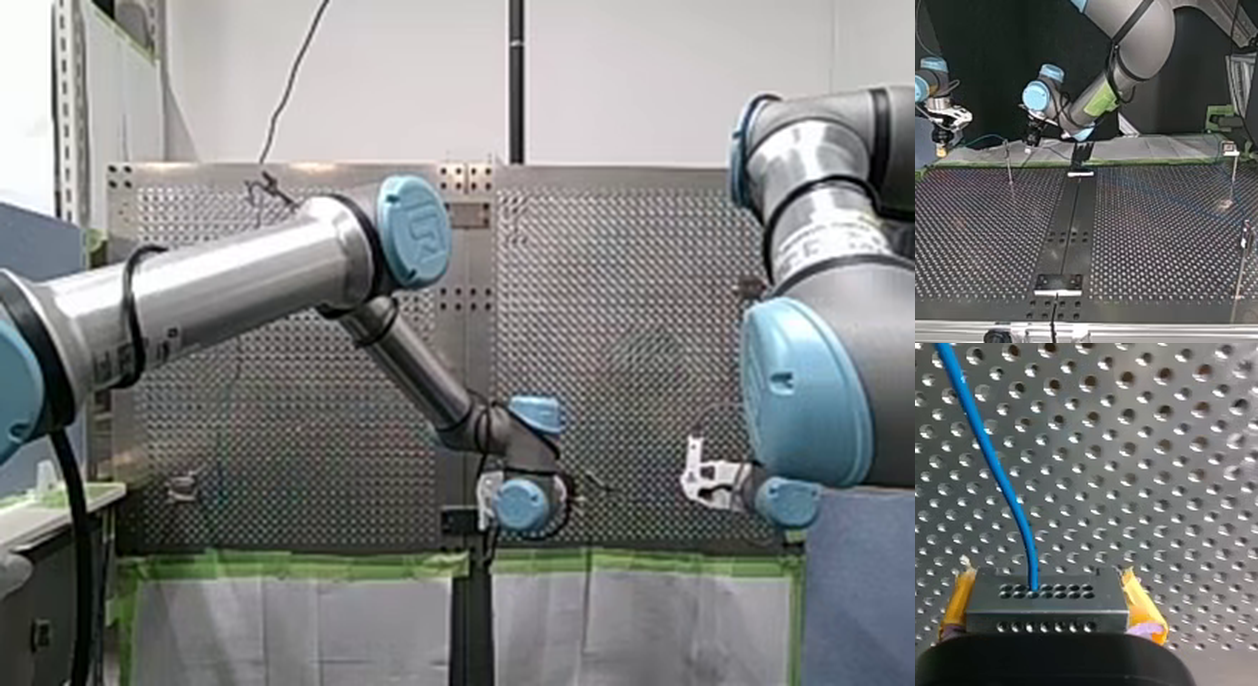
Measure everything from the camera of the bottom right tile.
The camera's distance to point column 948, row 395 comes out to 24.8 centimeters.
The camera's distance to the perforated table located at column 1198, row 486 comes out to 27.5 centimeters.
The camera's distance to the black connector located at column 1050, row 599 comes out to 11.2 centimeters.
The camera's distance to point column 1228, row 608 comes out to 33.0 centimeters.
